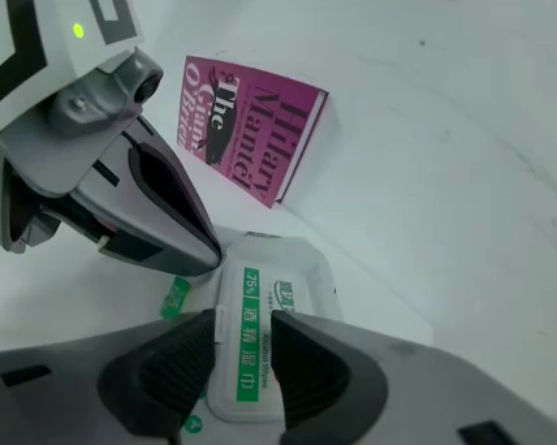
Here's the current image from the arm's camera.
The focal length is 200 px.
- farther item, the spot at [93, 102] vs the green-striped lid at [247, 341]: The green-striped lid at [247, 341]
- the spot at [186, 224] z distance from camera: 10.8 cm
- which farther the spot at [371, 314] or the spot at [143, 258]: The spot at [371, 314]
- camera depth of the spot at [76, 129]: 4.5 cm
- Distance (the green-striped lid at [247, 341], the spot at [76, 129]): 14.1 cm
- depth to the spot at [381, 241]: 22.9 cm
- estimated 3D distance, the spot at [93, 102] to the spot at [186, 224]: 8.0 cm
